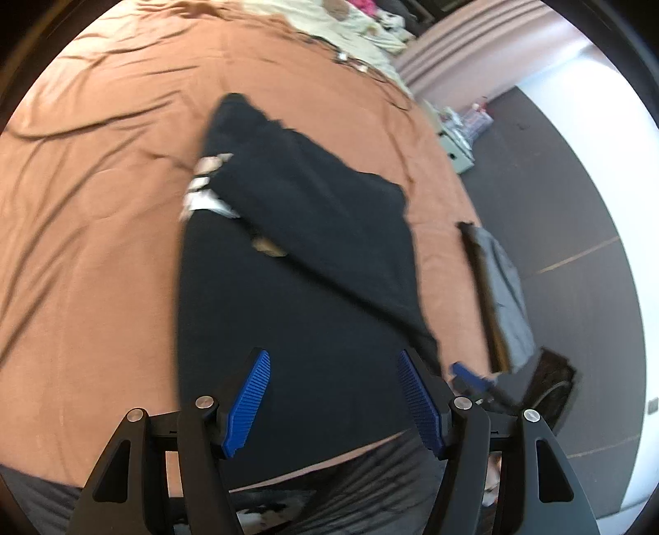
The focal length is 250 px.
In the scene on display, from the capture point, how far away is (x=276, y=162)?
242mm

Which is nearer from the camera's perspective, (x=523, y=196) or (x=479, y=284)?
(x=479, y=284)

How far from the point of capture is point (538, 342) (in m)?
1.037

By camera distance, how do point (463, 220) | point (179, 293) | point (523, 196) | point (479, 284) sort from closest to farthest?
point (179, 293), point (479, 284), point (463, 220), point (523, 196)

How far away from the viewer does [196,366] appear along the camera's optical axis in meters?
0.141

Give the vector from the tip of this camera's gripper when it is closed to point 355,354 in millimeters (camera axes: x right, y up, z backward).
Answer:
(23, -30, -96)

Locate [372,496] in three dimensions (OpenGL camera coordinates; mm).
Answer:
(57, -295, -257)

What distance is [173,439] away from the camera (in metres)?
0.061

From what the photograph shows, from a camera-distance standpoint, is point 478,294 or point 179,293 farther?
point 478,294

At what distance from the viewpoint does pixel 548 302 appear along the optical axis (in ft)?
3.326

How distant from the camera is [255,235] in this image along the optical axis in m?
0.200

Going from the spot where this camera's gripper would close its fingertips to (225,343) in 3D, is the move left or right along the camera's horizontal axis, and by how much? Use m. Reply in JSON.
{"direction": "left", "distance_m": 0.071}

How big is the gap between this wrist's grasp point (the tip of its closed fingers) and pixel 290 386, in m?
0.073

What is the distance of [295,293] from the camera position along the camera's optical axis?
0.685 feet

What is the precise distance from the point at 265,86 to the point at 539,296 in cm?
152.9

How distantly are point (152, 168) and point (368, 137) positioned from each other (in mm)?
410

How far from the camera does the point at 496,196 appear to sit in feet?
4.239

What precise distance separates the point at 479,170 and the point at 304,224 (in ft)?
5.608

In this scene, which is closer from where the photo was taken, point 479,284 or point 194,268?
point 194,268

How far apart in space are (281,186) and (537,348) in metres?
1.519

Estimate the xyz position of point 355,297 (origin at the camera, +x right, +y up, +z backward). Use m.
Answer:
(0.023, -0.012, -0.240)

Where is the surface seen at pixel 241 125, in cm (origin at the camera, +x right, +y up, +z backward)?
(-9.6, 17.3, -22.3)

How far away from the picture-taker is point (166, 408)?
0.438 ft

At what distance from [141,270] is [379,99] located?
66.2cm

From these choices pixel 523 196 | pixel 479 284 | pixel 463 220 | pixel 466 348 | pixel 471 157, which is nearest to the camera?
pixel 466 348

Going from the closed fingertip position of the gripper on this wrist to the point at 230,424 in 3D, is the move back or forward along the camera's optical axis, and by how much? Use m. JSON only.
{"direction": "back", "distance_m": 0.064}

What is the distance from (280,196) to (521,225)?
153.5cm
